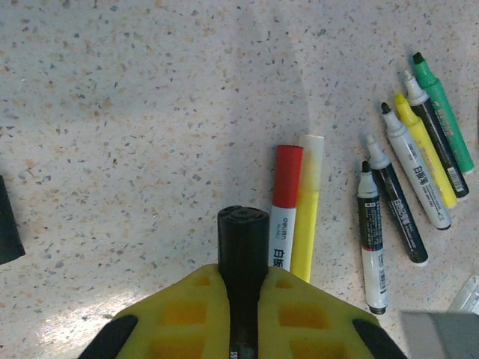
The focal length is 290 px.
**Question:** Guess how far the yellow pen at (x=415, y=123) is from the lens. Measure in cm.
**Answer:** The depth is 21.5cm.

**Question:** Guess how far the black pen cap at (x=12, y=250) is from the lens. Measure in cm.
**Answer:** The depth is 13.1cm.

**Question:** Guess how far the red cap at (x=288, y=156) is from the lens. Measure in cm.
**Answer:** The depth is 17.4cm.

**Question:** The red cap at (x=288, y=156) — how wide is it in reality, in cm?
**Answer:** I'd say 1.5cm.

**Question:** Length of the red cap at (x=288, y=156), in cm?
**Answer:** I make the red cap at (x=288, y=156) about 3.8cm.

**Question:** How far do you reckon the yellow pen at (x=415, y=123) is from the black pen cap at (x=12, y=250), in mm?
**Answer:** ~260mm

